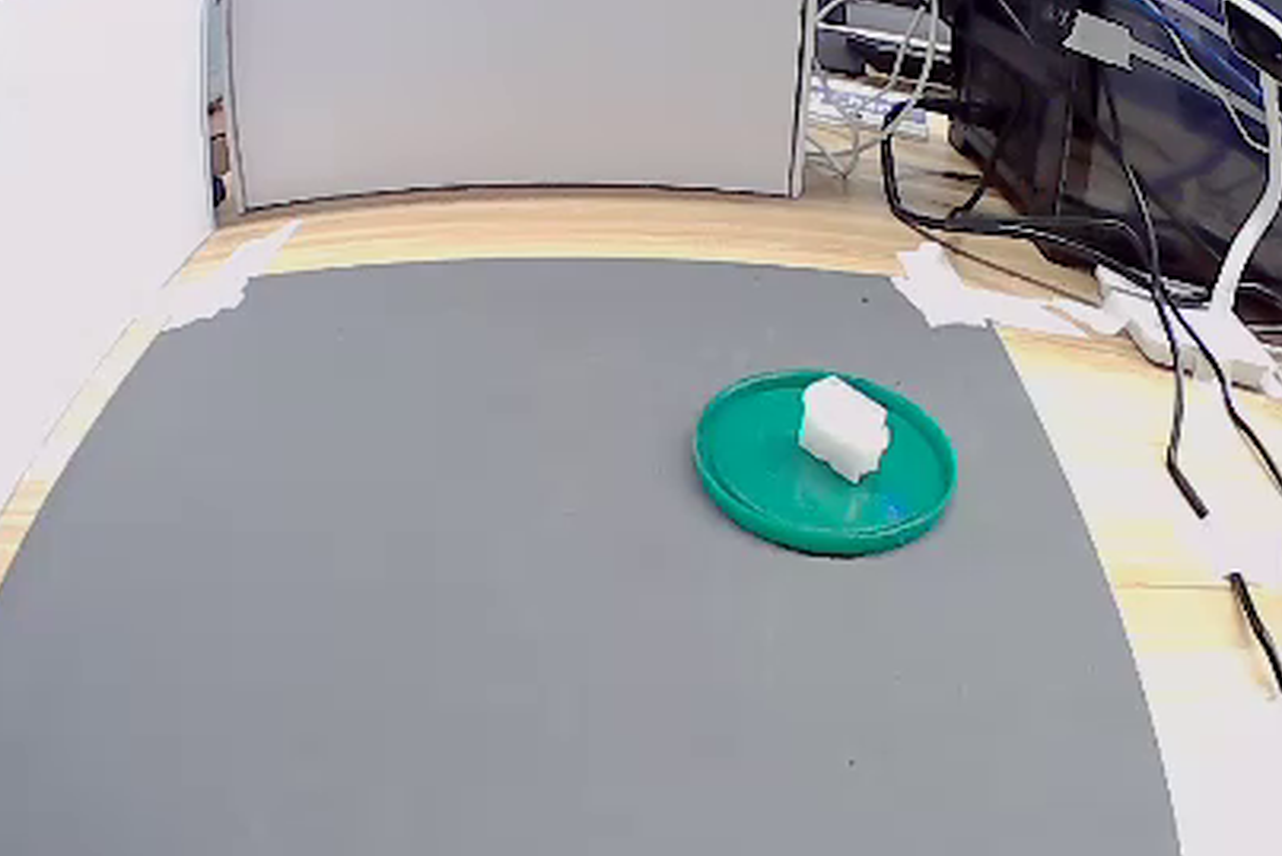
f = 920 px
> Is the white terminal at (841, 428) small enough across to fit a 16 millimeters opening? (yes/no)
No.
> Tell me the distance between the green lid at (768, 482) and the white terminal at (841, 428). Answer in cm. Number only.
2.9
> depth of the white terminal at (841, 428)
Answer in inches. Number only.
10.8
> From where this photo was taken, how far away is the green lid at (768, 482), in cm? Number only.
28.0
